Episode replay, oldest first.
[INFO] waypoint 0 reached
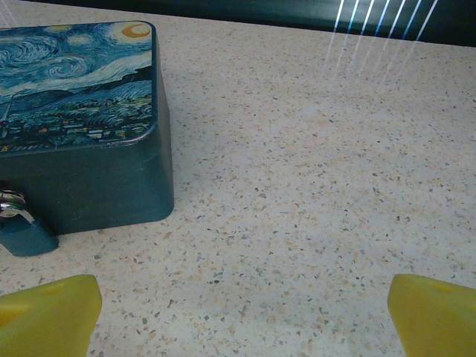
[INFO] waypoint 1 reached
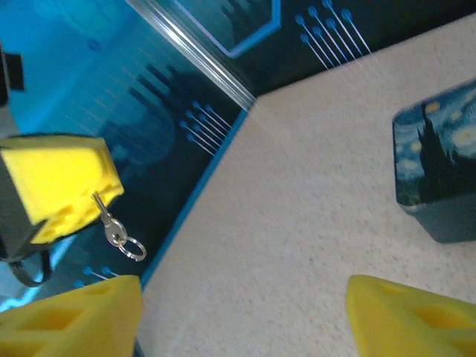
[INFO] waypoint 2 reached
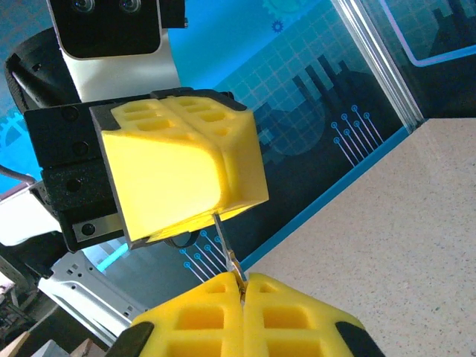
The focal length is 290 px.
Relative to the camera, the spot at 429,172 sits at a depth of 597 mm.
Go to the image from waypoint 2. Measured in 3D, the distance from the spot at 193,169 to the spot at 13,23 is 812 mm.
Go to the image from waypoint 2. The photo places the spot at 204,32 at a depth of 711 mm.
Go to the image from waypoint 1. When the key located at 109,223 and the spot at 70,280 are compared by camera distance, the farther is the spot at 70,280.
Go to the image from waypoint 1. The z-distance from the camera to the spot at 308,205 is 455 mm.
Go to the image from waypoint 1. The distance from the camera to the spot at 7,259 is 145 mm.
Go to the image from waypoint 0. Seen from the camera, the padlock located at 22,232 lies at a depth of 160 mm.
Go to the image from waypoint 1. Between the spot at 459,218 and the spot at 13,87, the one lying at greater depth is the spot at 459,218.
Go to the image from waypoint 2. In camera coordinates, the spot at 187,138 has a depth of 80 mm.
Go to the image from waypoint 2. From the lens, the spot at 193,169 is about 76 mm away.
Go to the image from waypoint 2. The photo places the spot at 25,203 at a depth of 305 mm.
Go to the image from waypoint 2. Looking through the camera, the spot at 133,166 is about 82 mm away.
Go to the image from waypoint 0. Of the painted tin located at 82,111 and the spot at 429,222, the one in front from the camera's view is the painted tin located at 82,111.
